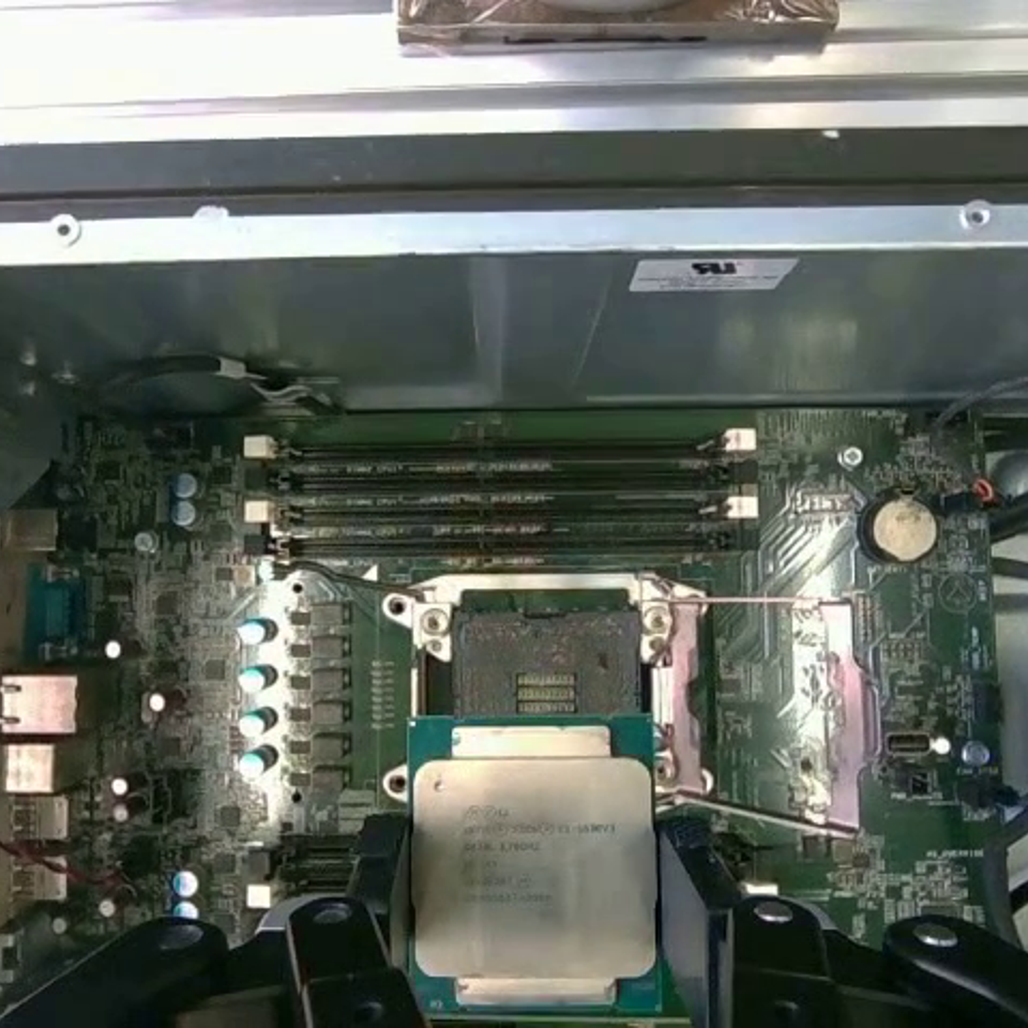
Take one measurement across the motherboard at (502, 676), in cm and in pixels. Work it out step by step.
Physical span ≈ 30.1 cm
Opposite edges: (5, 676), (994, 676)
Span in pixels = 994 - 5 = 989 px
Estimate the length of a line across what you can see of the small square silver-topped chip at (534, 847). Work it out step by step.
Physical span ≈ 3.8 cm
Opposite edges: (534, 759), (534, 977)
Span in pixels = 977 - 759 = 218 px
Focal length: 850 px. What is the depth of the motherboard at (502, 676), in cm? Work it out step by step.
Distance = focal length · physical span / span in pixels = 850 · 30.1 / 989 = 25.9 cm
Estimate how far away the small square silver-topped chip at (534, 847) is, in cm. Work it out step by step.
Distance = focal length · physical span / span in pixels = 850 · 3.8 / 218 = 14.8 cm
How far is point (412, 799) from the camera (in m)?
0.153
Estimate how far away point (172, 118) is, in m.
0.132
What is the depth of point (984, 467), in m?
0.271
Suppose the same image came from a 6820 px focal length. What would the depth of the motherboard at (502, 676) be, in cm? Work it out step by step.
Distance = focal length · physical span / span in pixels = 6820 · 30.1 / 989 = 207.6 cm
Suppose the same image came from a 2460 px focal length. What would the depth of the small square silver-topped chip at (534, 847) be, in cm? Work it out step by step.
Distance = focal length · physical span / span in pixels = 2460 · 3.8 / 218 = 42.9 cm
